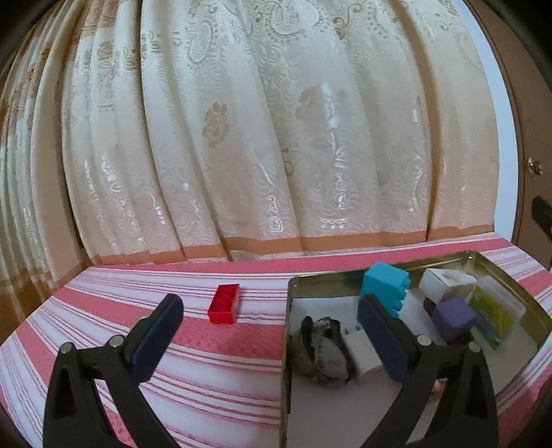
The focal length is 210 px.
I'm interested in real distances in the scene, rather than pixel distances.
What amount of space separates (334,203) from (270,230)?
0.126m

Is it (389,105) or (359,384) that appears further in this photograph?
(389,105)

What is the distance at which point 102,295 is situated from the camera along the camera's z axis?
32.7 cm

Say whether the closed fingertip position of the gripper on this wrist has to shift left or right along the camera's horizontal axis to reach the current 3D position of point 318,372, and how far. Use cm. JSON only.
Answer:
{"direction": "right", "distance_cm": 3.9}

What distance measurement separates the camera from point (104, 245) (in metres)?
0.448

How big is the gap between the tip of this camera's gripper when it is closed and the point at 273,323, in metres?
0.132

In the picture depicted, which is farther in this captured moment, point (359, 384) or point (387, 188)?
point (387, 188)

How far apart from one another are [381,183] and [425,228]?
139 millimetres

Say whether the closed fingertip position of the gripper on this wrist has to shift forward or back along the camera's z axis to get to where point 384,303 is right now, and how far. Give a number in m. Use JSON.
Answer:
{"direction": "forward", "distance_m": 0.046}

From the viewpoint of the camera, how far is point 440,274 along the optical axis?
0.178m

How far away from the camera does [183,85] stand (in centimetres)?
32.4

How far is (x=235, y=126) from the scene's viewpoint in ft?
1.020

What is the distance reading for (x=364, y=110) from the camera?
0.278m

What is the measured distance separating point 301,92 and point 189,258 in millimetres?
388

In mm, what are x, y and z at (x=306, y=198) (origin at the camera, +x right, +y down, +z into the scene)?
(65, -66, 367)

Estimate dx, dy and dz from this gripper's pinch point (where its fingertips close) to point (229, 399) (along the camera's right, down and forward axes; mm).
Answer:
(-36, 113, 16)

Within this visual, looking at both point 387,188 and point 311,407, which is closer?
point 311,407

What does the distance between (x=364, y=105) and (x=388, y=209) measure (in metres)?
0.198

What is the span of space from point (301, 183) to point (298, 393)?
1.031 feet

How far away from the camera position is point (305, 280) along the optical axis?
239mm

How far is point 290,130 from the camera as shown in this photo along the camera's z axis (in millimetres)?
325

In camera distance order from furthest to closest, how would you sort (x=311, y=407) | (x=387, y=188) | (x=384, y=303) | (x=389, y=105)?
(x=387, y=188)
(x=389, y=105)
(x=384, y=303)
(x=311, y=407)

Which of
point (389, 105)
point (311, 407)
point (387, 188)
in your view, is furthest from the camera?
point (387, 188)

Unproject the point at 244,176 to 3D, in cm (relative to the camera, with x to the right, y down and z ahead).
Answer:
(-4.3, -10.2, 35.2)

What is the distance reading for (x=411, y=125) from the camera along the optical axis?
0.271 m

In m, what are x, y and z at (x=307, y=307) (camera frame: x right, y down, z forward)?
(0.044, 0.086, 0.239)

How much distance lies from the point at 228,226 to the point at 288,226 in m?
0.122
